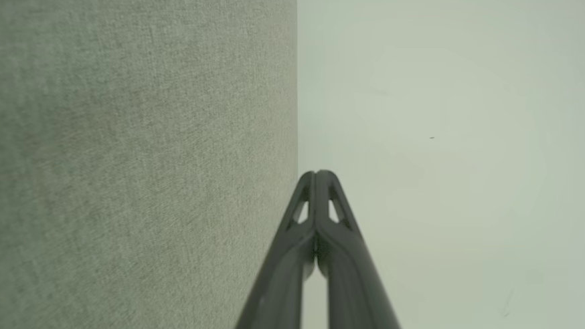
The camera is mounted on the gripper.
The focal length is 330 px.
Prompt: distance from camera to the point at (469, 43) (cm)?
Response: 38.6 centimeters

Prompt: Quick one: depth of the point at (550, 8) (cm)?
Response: 34.8 centimeters

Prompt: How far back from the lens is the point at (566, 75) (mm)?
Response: 357 millimeters

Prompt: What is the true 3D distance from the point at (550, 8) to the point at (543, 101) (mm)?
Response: 108 millimeters

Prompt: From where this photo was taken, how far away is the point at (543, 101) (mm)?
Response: 374 millimeters

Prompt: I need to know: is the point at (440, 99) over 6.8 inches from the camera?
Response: Yes

